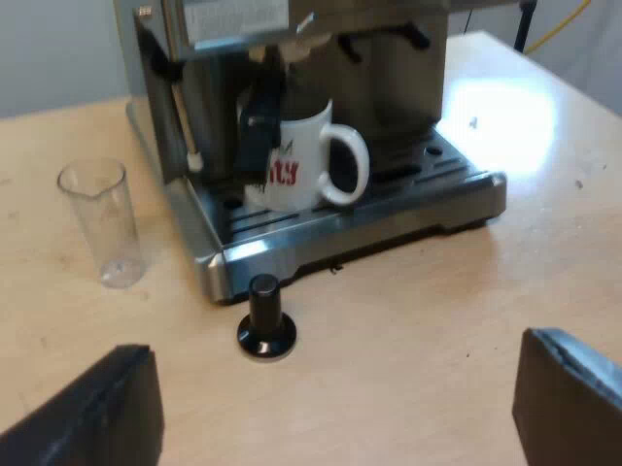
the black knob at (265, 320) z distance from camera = 18 in
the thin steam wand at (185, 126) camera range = 20 in
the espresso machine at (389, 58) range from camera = 23 in
